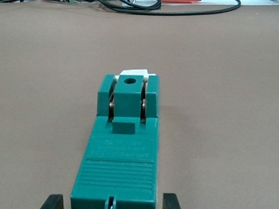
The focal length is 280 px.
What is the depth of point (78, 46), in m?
0.388
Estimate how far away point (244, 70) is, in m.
0.316
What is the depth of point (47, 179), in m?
0.186
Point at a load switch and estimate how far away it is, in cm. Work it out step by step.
Location: (119, 155)
Endpoints: (85, 151), (158, 153)
Apparent span = sqrt((158 - 85)^2 + (153 - 151)^2) = 73 px
True span: about 4.3 cm
Distance = focal length * true span / apparent span = 280 * 4.3 / 73 = 16.5 cm
